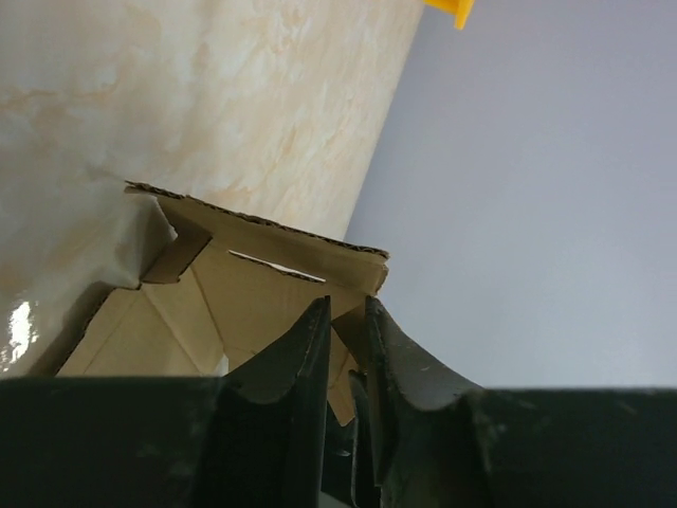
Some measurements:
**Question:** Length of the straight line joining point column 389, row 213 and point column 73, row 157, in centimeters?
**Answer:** 67.1

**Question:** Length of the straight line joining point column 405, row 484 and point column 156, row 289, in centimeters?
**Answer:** 12.5

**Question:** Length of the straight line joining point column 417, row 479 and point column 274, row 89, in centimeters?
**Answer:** 18.6

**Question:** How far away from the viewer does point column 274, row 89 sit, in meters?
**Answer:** 0.201

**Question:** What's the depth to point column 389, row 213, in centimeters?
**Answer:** 75.3

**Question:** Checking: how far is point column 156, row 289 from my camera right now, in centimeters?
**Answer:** 15.9

